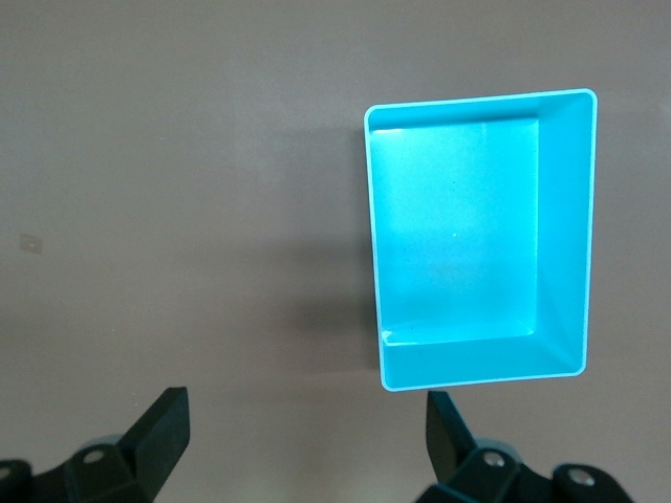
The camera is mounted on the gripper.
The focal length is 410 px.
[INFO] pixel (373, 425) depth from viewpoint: 60 cm.
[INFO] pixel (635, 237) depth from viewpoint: 55 cm.
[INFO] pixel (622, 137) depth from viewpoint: 52 cm.
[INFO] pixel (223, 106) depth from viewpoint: 51 cm.
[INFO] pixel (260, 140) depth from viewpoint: 52 cm.
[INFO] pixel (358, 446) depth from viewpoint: 60 cm.
